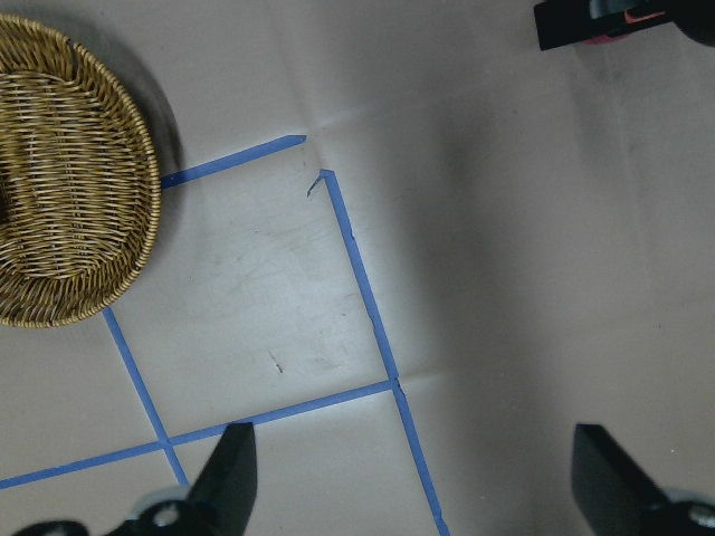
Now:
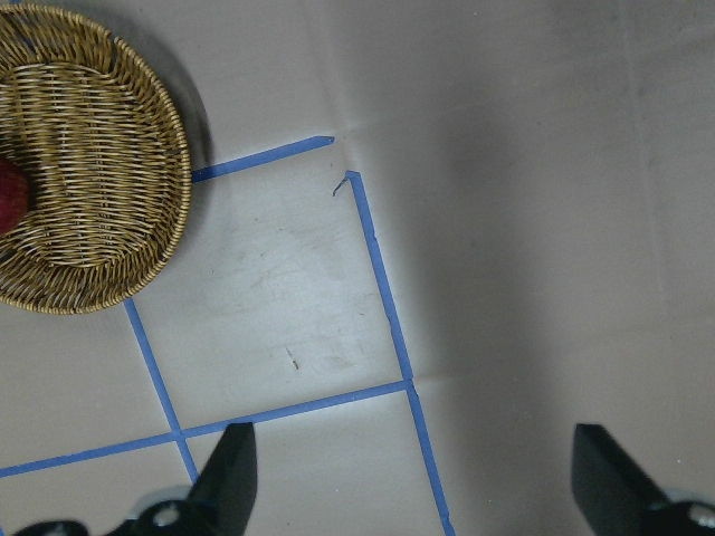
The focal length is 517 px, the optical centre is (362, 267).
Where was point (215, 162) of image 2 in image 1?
[186, 166]
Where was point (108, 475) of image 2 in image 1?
[98, 485]
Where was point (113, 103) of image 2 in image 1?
[79, 110]
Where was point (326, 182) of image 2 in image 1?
[300, 182]
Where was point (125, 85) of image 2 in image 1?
[90, 91]
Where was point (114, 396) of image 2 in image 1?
[99, 407]
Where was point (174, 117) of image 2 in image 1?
[139, 123]
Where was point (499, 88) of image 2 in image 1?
[473, 78]
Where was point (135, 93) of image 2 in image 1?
[100, 99]
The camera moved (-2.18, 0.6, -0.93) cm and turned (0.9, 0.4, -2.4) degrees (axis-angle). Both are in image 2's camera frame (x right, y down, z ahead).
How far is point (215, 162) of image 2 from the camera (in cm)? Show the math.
Match in image 1: (186, 166)
Lens distortion: small
With the camera's turn undone = (186, 166) rotated by (-0.9, -0.4, 2.4) degrees = (187, 167)
Parallax in x = 187 - 215 = -28 px
Pixels from centre = 187 - 362 = -175 px
Depth = (focal length × move right - pixels from centre × move ahead) / parallax = (517 × (-2.18) - (-175) × (-0.93)) / (-28) = (-1127.06 - 162.75) / (-28) = -1289.81 / (-28) = 46.1 cm
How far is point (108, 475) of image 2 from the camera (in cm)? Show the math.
Match in image 1: (98, 485)
Lens distortion: small
With the camera's turn undone = (98, 485) rotated by (-0.9, -0.4, 2.4) degrees = (82, 484)
Parallax in x = 82 - 108 = -26 px
Pixels from centre = 82 - 362 = -280 px
Depth = (focal length × move right - pixels from centre × move ahead) / parallax = (517 × (-2.18) - (-280) × (-0.93)) / (-26) = (-1127.06 - 260.4) / (-26) = -1387.46 / (-26) = 53.4 cm
